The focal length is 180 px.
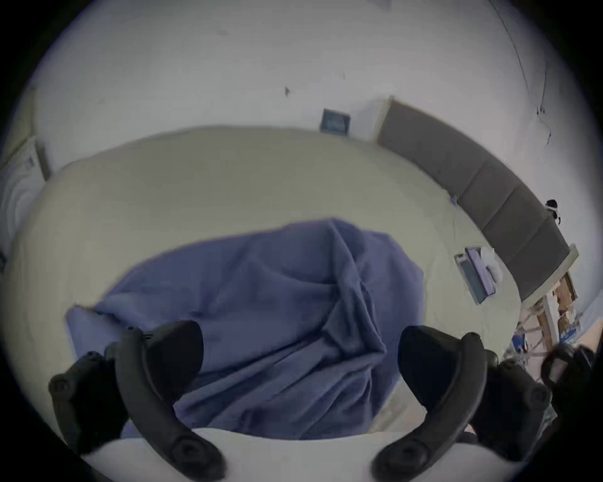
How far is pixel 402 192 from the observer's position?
486 millimetres

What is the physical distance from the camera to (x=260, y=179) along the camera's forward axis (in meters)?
0.370

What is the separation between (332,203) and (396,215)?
17.0 centimetres

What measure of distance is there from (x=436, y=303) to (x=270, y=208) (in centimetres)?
35.1

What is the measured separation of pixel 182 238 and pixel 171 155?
1.190 feet

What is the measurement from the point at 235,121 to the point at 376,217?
0.797 metres

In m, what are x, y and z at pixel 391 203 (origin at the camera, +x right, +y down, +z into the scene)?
(0.237, -0.102, 0.426)

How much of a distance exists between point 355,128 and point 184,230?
3.556ft

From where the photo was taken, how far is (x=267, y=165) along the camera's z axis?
0.423 m

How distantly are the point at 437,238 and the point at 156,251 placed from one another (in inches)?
23.18

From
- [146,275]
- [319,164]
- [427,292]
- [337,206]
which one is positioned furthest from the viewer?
[319,164]

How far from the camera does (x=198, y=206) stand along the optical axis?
0.915 feet

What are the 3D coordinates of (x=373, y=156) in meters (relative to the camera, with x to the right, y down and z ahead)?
(0.310, -0.370, 0.674)

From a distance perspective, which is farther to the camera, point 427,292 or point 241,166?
point 241,166

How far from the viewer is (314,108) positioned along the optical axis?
0.771 m

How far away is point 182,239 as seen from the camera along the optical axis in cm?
22.8

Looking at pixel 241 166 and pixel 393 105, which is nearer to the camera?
pixel 241 166

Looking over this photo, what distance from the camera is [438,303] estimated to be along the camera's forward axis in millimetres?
251

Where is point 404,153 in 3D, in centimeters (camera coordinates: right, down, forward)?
(53.1, -45.9, 75.4)

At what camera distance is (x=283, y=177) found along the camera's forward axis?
394mm

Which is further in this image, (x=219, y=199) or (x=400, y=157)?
(x=400, y=157)

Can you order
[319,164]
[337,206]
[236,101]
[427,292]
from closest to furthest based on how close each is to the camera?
1. [427,292]
2. [337,206]
3. [319,164]
4. [236,101]

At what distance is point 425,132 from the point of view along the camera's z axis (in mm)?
611
